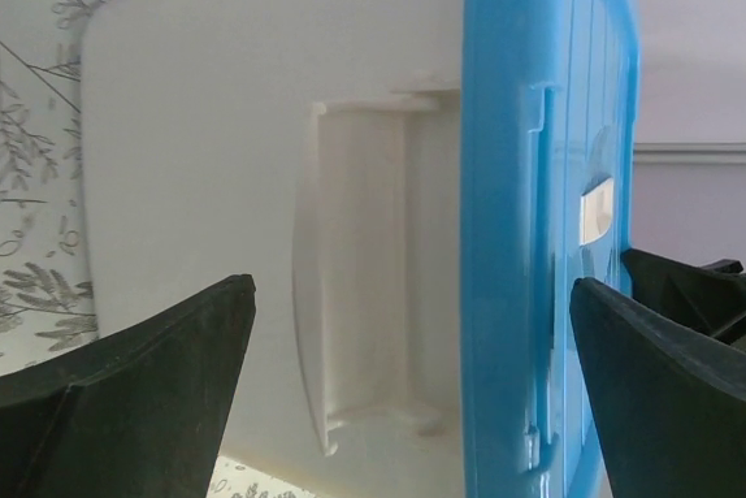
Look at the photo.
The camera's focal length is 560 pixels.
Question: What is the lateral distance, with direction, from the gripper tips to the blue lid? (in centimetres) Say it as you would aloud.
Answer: right three centimetres

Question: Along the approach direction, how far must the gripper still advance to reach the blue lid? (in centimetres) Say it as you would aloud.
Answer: three centimetres

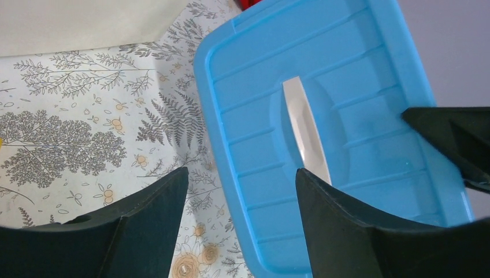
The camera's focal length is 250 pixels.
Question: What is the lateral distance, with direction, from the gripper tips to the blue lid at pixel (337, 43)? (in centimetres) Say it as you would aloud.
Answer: right ten centimetres

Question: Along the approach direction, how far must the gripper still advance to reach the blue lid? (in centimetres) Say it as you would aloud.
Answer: sixteen centimetres

